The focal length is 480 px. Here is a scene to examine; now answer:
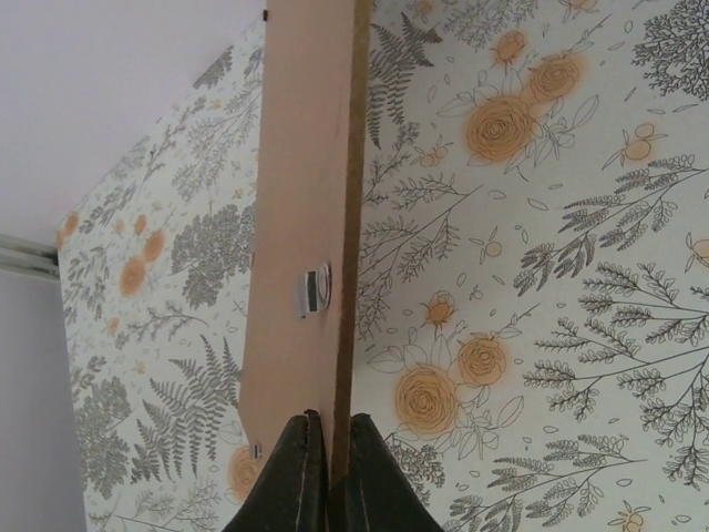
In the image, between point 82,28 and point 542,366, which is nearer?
point 542,366

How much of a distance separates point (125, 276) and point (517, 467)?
0.395m

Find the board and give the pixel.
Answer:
[299, 200]

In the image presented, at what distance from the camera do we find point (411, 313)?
0.305 meters

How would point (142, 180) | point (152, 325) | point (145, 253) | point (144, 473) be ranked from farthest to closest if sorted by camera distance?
1. point (142, 180)
2. point (145, 253)
3. point (152, 325)
4. point (144, 473)

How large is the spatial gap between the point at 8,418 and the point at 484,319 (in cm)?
47.7

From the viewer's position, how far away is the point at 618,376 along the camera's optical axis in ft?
0.795

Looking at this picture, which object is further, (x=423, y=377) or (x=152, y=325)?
(x=152, y=325)

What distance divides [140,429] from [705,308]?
0.413 meters

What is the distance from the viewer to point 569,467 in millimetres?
244

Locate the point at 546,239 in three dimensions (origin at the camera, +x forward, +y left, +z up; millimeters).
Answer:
(274, -107, 15)

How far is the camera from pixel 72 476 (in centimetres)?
47.4

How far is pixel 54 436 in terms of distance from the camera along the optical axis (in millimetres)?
484

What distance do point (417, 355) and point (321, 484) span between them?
0.752 ft

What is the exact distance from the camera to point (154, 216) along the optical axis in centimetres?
46.8

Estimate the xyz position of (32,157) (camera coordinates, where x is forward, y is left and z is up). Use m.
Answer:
(0.481, 0.341, 0.114)

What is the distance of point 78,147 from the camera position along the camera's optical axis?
19.45 inches

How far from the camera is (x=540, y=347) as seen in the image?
263mm
